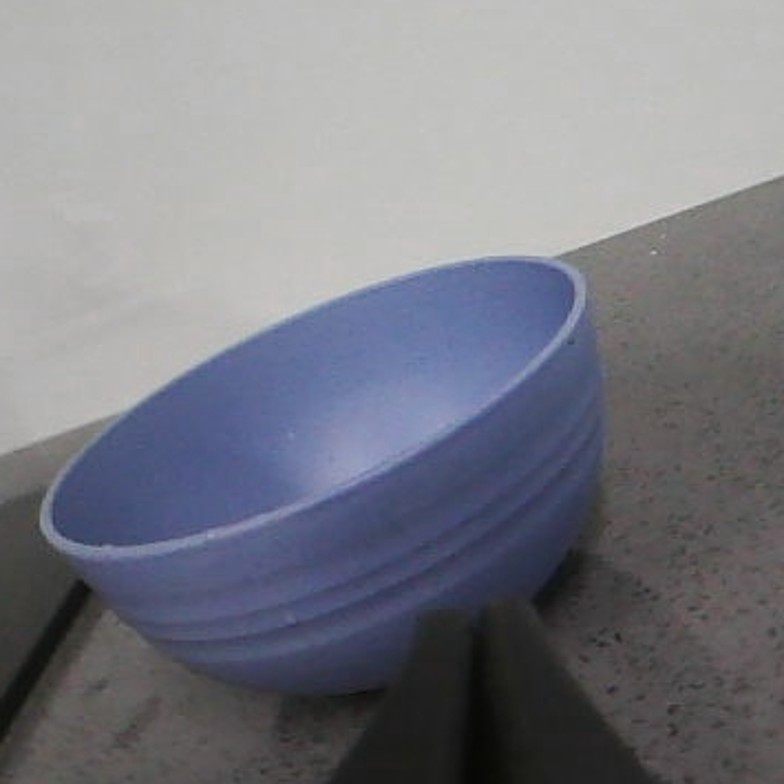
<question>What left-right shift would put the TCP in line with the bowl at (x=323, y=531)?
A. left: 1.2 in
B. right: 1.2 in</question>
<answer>A.</answer>
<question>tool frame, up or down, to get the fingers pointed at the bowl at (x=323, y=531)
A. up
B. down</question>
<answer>B.</answer>
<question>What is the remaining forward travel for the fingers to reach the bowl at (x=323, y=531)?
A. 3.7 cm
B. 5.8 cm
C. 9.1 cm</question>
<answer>C.</answer>
